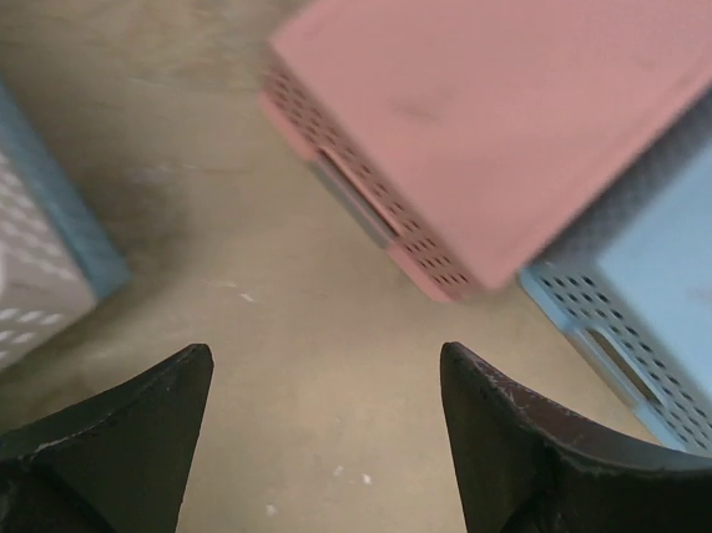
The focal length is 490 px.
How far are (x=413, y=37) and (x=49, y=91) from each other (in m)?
0.248

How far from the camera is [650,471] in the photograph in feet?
0.156

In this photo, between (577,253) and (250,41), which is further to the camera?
(250,41)

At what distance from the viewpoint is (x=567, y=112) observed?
28.4cm

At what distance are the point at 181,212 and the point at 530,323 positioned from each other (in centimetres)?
26.9

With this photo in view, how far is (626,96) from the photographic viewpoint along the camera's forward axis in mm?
289

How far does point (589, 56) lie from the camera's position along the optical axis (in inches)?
11.27

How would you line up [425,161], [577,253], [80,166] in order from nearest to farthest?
1. [425,161]
2. [577,253]
3. [80,166]

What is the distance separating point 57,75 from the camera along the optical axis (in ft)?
1.077

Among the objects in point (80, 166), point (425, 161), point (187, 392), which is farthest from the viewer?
point (80, 166)

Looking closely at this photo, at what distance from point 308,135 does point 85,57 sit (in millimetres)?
164

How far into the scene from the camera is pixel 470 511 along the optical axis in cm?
11.4

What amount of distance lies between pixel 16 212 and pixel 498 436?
0.726 ft

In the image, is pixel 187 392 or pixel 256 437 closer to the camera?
pixel 187 392

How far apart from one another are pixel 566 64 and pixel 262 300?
24.5cm

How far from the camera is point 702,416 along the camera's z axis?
0.313m

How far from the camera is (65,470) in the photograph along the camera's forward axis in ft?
0.230

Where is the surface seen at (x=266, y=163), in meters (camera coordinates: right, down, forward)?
(-0.064, -0.073, 0.345)

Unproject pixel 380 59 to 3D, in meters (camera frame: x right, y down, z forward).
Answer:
(0.014, -0.116, 0.271)

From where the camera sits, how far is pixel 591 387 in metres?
0.375

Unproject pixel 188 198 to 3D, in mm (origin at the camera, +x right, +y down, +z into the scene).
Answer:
(-117, -47, 338)

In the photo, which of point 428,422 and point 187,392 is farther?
point 428,422

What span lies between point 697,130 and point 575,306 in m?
0.134
